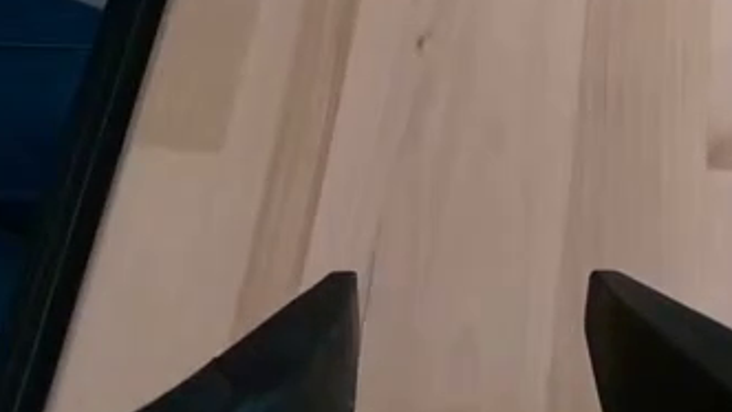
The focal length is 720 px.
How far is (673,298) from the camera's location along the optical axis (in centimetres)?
23.6

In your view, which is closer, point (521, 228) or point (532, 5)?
point (521, 228)

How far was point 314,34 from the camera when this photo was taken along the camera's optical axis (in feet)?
1.006

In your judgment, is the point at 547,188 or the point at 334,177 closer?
the point at 547,188

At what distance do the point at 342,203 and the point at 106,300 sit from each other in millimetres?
102

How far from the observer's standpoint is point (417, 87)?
11.25 inches

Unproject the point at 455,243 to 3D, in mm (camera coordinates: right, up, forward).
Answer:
(33, -14, 262)

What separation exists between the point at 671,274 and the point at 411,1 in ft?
0.495

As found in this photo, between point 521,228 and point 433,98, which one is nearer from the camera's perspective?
point 521,228

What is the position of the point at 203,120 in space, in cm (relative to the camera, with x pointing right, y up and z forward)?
(-6.7, 3.6, 30.7)

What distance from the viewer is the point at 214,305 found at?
27.9 cm

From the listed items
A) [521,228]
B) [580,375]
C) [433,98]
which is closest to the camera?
[580,375]

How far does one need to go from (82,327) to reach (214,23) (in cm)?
13.9

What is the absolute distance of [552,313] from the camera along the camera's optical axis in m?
0.245

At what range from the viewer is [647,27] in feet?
0.881

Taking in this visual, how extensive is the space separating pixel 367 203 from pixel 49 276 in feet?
0.429

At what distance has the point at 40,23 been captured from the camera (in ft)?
1.895

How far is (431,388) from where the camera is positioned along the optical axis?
0.813 ft

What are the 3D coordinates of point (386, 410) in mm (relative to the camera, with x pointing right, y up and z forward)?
(8, -71, 249)

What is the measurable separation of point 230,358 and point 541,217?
0.196 meters

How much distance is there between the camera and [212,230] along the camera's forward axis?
0.949ft

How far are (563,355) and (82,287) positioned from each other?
190mm

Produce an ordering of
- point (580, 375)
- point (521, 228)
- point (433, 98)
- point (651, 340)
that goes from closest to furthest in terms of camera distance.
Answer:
point (651, 340)
point (580, 375)
point (521, 228)
point (433, 98)
